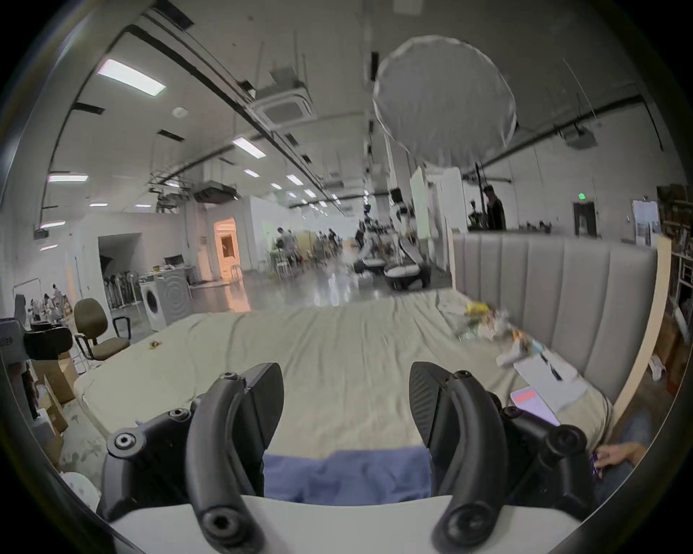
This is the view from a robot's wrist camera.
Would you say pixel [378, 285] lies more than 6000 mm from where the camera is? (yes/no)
no

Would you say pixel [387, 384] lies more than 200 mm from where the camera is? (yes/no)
yes

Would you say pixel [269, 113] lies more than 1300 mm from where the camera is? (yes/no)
yes

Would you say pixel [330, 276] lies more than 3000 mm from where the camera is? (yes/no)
yes

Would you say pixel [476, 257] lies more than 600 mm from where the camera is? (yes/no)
yes

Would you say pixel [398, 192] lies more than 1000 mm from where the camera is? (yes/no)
yes

